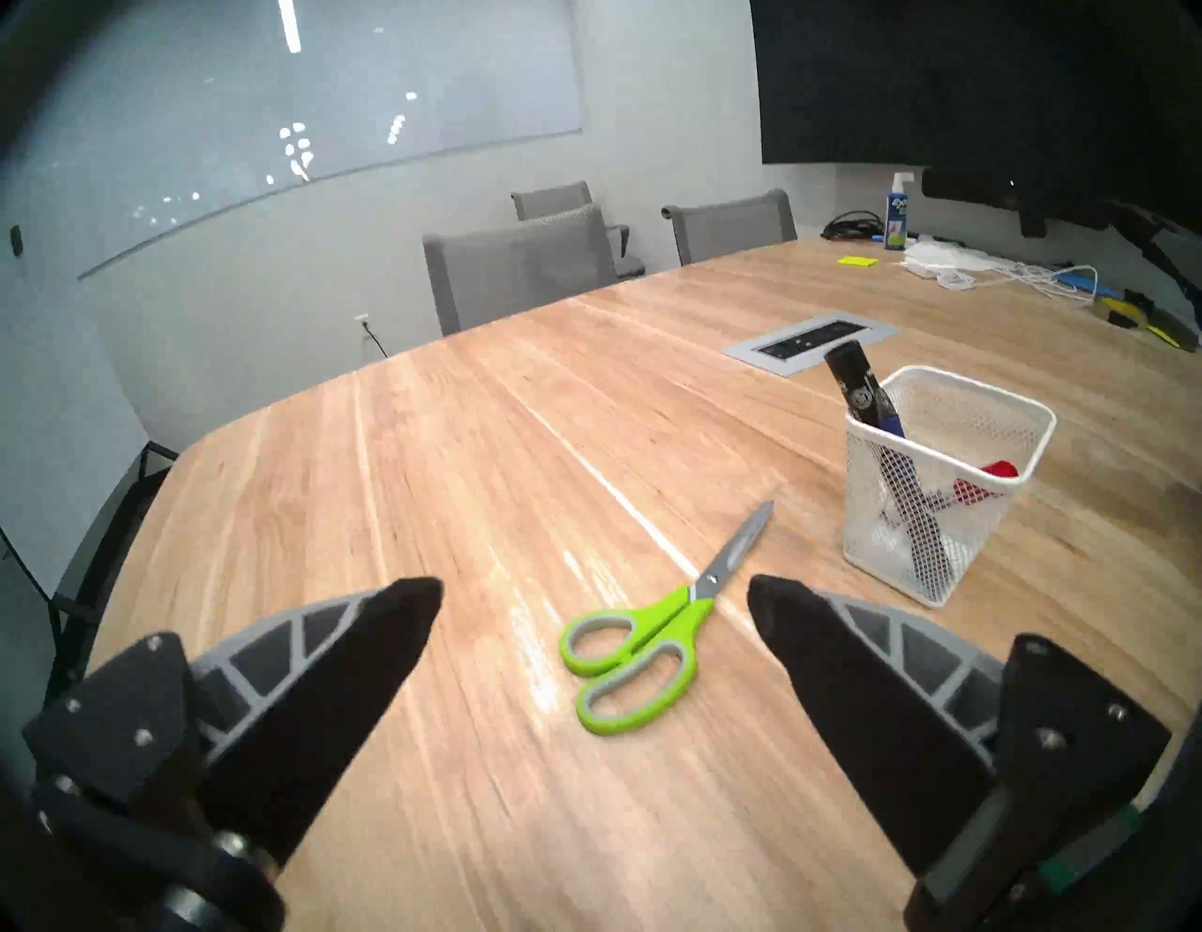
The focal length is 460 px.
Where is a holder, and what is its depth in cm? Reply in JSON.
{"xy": [948, 486], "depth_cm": 20.3}
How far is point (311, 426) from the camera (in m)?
0.619
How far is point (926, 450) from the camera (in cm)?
20.4
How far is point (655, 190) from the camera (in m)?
2.076
